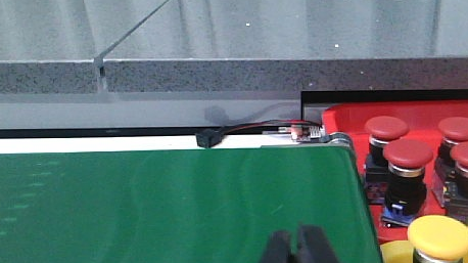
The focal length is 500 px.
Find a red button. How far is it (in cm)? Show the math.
Position in the image: (407, 152)
Edge pixels: (383, 154), (432, 154)
Size in pixels = 432 − 383 = 49 px
Actual size ≈ 3.7 cm
Distance from the camera = focal length × actual size ÷ size in pixels = 500 × 3.7 ÷ 49 = 37.8 cm
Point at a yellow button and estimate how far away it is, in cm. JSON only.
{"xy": [440, 236], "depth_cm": 29.6}
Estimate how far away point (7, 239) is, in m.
0.314
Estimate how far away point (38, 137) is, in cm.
60.4
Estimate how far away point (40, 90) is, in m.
0.562
